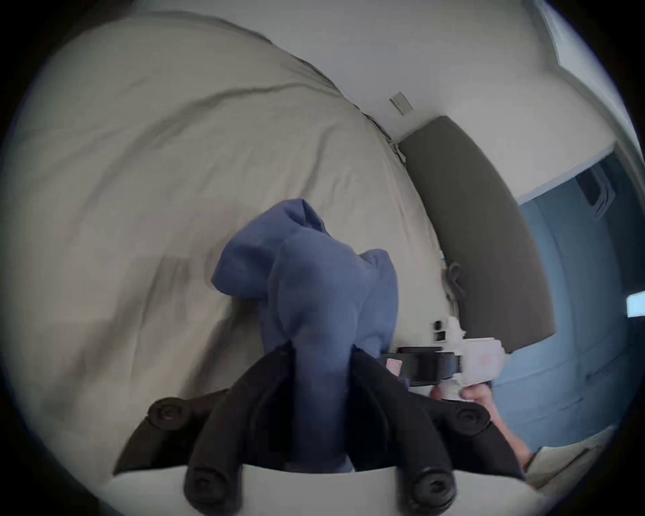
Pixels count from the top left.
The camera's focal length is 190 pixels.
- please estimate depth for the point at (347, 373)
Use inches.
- Depth: 3.3 in.
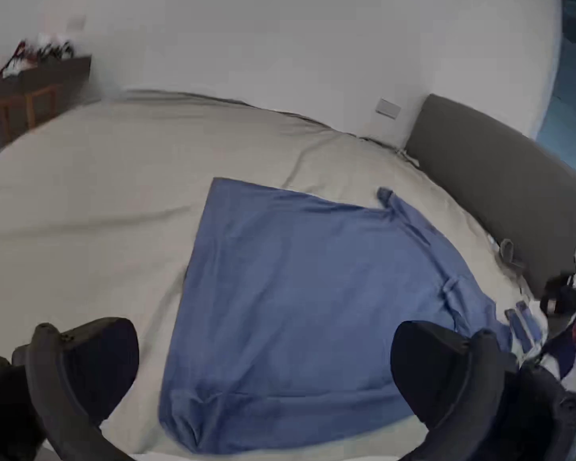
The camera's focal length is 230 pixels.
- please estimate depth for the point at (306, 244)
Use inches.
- Depth: 16.8 in.
